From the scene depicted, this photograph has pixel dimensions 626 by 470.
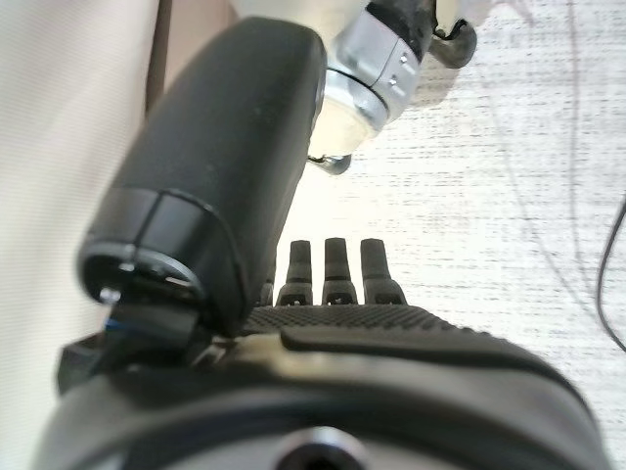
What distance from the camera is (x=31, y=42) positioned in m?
0.278

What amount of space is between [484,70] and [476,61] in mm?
21

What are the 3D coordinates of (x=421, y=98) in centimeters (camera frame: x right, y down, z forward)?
(23.3, -23.9, 52.4)

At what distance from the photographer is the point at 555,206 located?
49.6 cm

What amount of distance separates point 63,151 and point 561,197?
28.34 inches

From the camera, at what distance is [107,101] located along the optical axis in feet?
1.101

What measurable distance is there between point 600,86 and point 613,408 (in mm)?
549

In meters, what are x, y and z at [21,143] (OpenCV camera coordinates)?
(-0.263, -0.088, 0.287)

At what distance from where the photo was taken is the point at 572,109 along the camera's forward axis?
481 mm

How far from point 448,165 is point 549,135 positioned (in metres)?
0.163

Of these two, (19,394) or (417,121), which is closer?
(19,394)

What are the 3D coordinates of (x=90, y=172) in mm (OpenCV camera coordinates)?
(-222, -68, 331)

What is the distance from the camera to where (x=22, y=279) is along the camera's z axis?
0.298 meters

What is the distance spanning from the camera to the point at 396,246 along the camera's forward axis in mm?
549

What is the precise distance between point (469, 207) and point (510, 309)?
0.194m

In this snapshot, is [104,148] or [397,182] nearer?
[104,148]

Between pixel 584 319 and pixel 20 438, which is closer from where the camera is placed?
pixel 20 438

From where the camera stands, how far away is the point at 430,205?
533 millimetres

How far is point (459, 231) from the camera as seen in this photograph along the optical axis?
0.527 meters

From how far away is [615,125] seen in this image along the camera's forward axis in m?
0.470

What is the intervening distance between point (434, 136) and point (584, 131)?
0.233m
